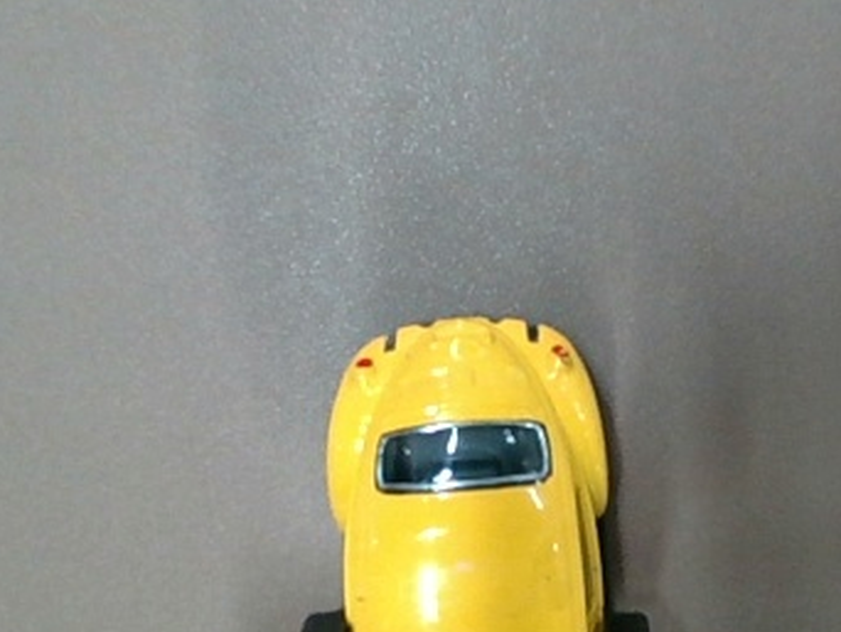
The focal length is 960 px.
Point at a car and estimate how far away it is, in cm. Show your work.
Pixel: (468, 448)
Opposite edges: (346, 611), (604, 604)
Apparent span = √((604 − 346)² + (611 − 604)²) = 258 px
Physical span ≈ 3.9 cm
Distance from the camera = focal length × physical span / apparent span = 960 × 3.9 / 258 = 14.5 cm
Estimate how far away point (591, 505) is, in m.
0.153
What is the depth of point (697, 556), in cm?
17.2
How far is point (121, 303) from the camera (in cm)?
17.7
